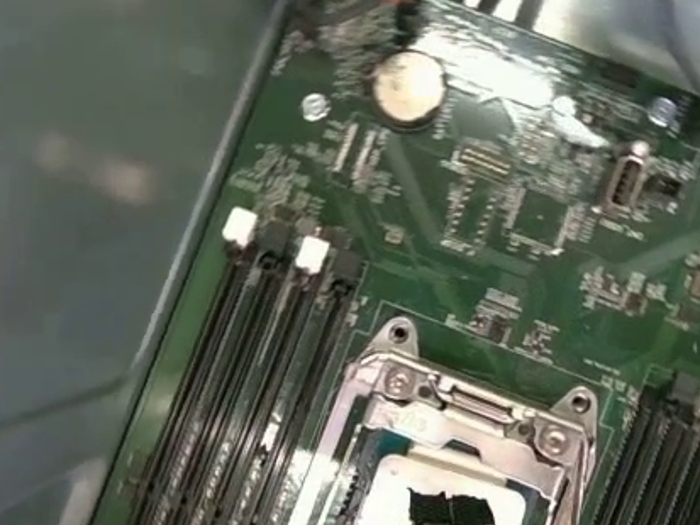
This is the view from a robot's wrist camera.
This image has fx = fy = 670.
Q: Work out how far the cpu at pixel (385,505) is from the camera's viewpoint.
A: Its depth is about 18.4cm.
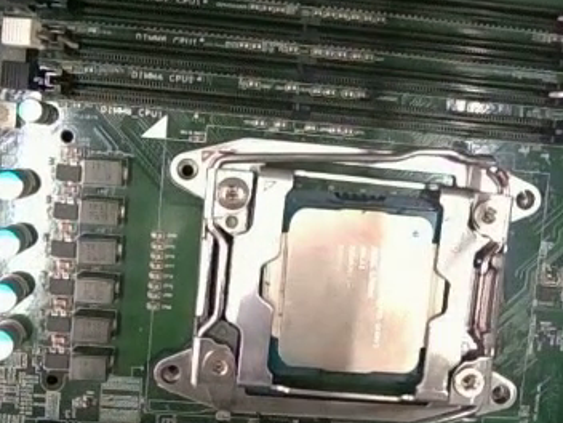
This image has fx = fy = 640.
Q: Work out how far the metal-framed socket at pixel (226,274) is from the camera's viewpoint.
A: Its depth is about 17.0cm.
